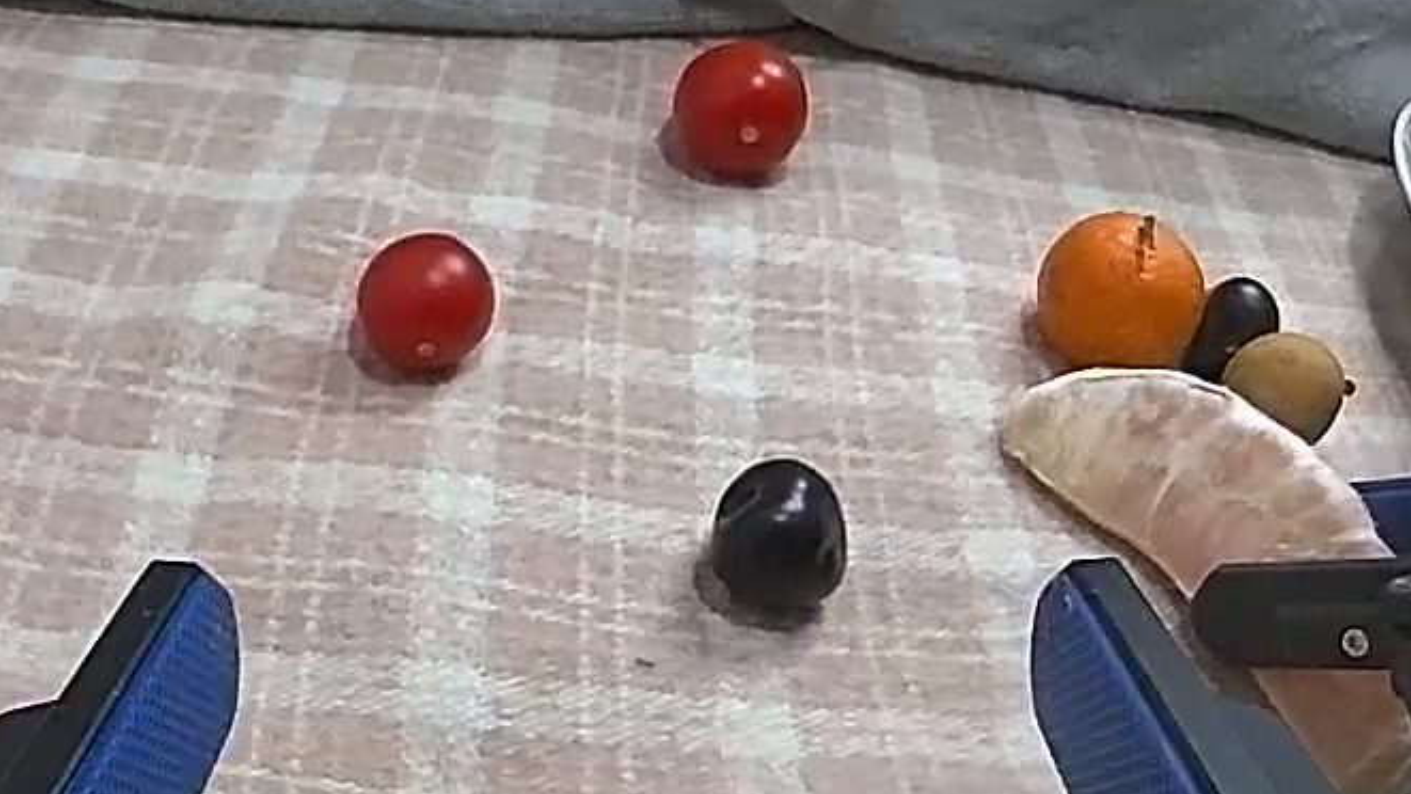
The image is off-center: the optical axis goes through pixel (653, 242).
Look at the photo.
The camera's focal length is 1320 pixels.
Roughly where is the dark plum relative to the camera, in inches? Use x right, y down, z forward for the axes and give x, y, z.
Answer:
[0.9, 1.9, 8.1]
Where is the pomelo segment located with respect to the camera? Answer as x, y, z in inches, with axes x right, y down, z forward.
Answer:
[4.3, 1.8, 8.9]
